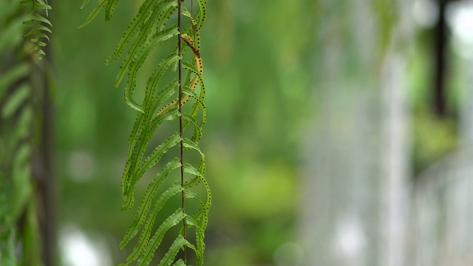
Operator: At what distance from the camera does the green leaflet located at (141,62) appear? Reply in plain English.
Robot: That's 0.716 m.
